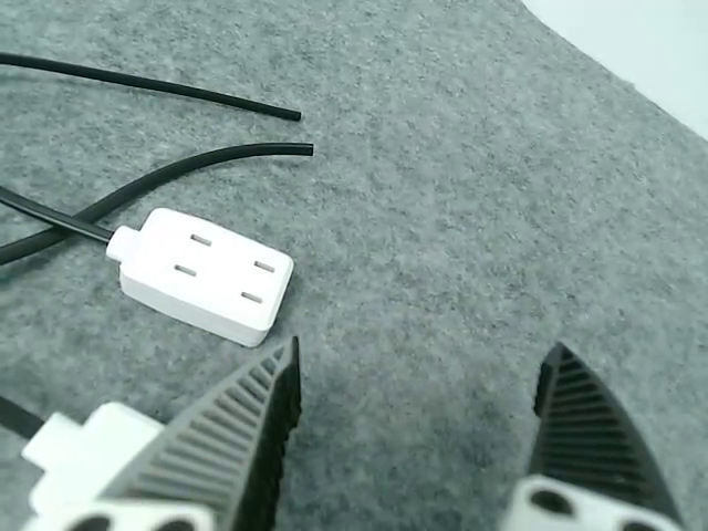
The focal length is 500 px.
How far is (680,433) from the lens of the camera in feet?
0.719

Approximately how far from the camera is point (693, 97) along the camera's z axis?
36.2 cm

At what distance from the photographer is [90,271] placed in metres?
0.165

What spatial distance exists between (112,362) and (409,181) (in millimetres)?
147

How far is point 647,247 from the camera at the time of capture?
0.921ft

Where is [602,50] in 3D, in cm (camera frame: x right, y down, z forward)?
(18.6, -16.0, 37.2)

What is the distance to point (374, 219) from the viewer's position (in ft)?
0.711

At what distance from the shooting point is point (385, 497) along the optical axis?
162 mm

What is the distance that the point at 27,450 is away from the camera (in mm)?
115

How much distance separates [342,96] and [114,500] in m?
0.214

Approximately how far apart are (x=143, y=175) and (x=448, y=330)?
0.133 m

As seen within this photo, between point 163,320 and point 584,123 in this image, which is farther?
point 584,123

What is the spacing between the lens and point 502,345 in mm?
208

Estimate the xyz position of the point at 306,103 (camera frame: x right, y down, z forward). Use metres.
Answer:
(-0.022, -0.078, 0.239)

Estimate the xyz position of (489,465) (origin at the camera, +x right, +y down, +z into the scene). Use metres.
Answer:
(0.049, 0.071, 0.179)

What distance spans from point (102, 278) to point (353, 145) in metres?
0.124

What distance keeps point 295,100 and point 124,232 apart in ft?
0.373

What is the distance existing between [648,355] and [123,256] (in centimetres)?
23.1

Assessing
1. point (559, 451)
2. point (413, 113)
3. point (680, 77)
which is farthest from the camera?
point (680, 77)

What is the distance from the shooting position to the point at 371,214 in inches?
8.56

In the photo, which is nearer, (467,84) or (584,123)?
(467,84)

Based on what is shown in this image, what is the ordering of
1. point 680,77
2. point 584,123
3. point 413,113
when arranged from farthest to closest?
point 680,77 > point 584,123 > point 413,113

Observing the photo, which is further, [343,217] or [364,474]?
[343,217]
